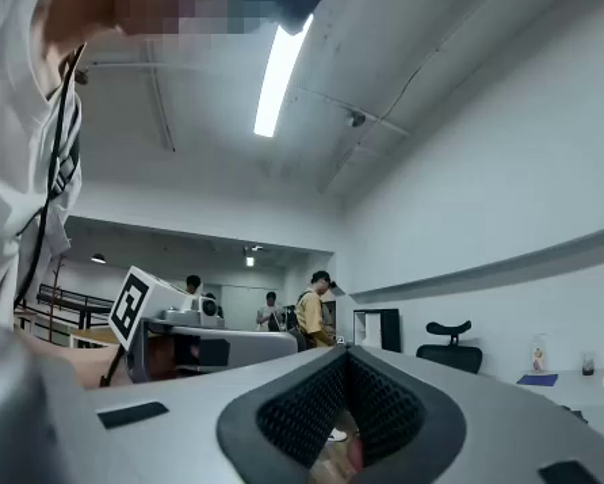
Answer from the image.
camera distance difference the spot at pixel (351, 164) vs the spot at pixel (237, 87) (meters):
0.74
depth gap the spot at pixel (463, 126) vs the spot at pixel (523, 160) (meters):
0.49
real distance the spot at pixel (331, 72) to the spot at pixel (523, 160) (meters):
1.81
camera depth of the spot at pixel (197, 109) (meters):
2.33
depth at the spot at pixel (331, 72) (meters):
1.66
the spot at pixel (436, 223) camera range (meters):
1.52
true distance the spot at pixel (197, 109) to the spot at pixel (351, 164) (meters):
2.19
